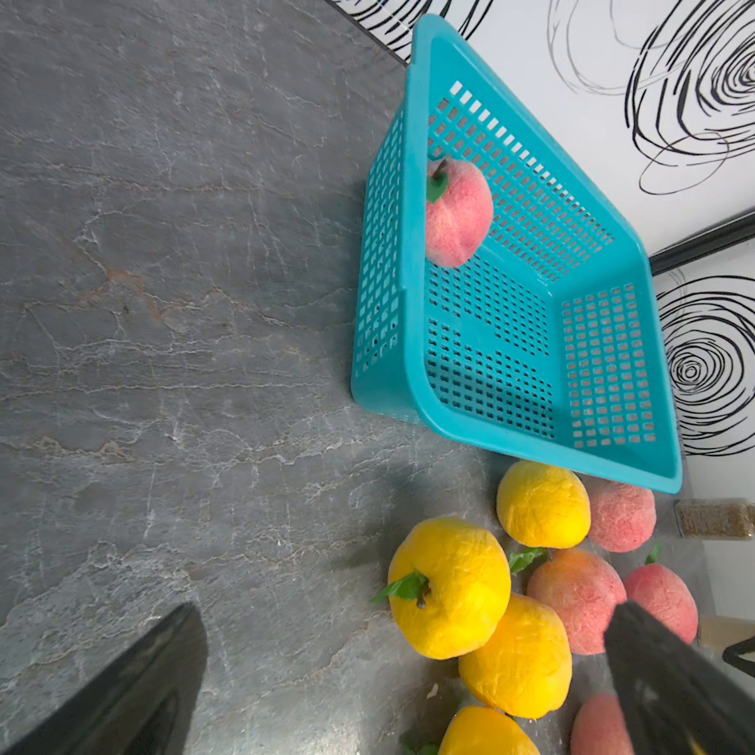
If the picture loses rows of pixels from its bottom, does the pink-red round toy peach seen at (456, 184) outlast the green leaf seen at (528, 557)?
yes

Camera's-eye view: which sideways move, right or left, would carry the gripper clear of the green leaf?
left

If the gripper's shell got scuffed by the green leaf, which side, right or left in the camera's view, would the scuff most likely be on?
right

